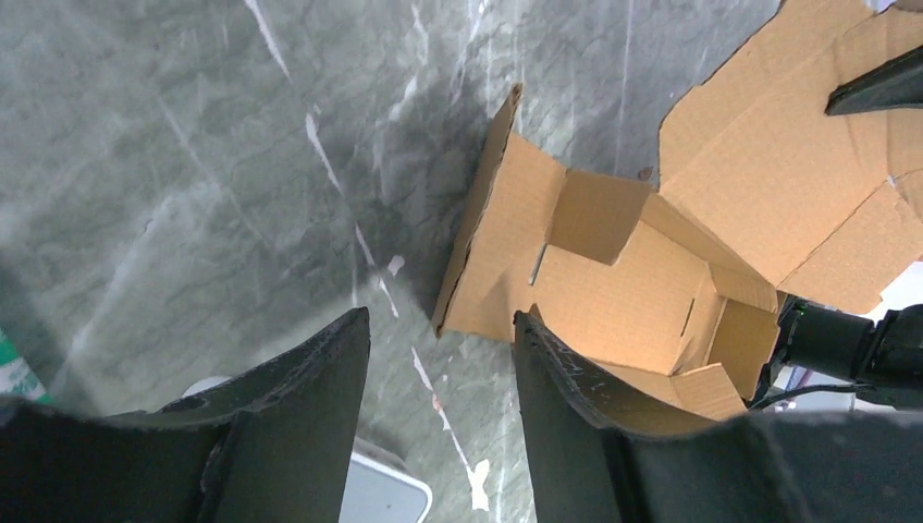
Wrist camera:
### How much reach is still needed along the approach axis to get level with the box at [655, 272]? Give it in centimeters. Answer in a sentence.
The axial distance from the jaws to the box at [655, 272] is 10.7 centimeters.

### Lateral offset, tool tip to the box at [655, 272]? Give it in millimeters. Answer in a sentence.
The off-center distance of the box at [655, 272] from the gripper centerline is 131 millimeters to the right.

